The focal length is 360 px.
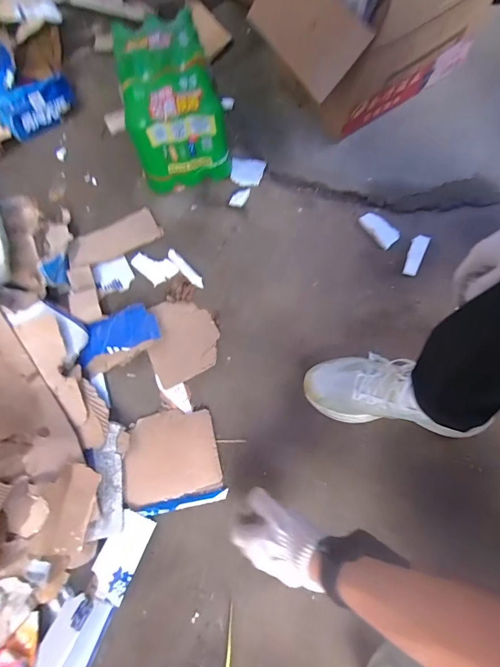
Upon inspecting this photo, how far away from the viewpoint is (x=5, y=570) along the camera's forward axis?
0.504 meters

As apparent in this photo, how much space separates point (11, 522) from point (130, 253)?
511 millimetres

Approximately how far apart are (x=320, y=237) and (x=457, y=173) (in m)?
0.443

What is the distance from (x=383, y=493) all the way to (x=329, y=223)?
544 mm

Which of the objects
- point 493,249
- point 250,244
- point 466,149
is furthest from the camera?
point 466,149

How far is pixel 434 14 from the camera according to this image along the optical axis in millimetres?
630

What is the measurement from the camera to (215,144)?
76.2 centimetres

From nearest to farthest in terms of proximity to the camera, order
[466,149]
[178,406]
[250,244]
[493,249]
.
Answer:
[493,249] → [178,406] → [250,244] → [466,149]

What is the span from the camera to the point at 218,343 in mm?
681

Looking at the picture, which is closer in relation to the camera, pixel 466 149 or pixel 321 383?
pixel 321 383

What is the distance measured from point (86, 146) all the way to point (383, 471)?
3.415 ft

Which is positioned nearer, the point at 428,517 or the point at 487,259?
the point at 487,259

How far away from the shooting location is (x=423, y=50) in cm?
69.7

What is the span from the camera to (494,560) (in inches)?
19.96

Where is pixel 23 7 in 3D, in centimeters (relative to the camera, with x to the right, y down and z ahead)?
(-64.6, -93.0, 100.5)

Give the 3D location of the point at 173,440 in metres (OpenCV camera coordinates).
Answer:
(-0.128, 0.179, 0.605)

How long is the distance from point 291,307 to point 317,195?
287mm

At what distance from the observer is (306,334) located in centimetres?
69.6

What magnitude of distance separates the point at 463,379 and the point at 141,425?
49.7 centimetres

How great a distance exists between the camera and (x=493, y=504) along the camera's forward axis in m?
0.545

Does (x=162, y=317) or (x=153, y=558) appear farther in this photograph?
(x=162, y=317)

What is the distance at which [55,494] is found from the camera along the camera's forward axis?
521mm

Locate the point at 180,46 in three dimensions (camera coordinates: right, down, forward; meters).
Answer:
(-0.127, -0.524, 0.639)
